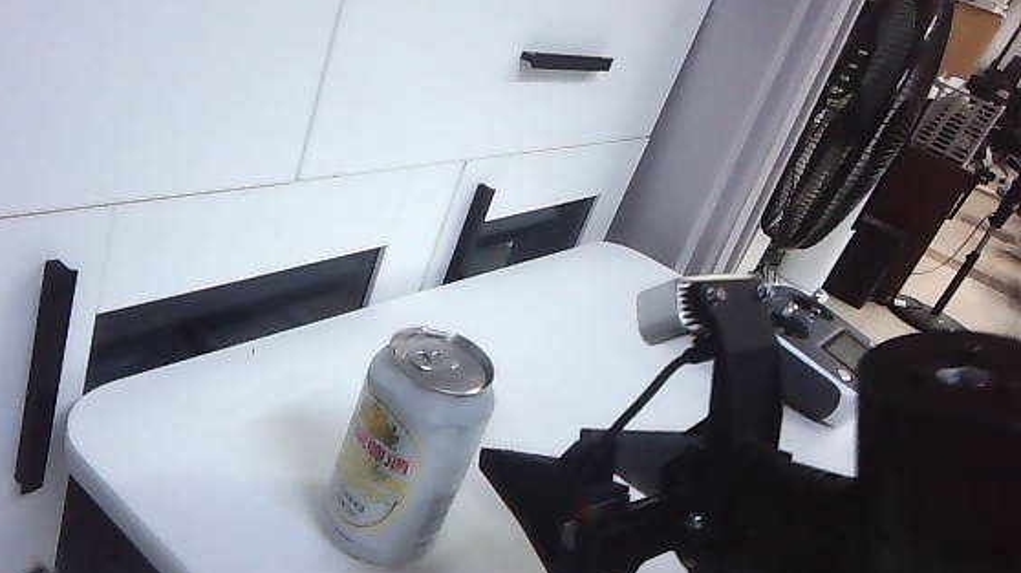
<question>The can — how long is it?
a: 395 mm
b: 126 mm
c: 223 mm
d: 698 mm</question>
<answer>b</answer>
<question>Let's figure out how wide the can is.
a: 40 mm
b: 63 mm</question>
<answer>b</answer>
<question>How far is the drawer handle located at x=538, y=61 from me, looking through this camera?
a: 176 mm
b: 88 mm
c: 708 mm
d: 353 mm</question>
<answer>c</answer>
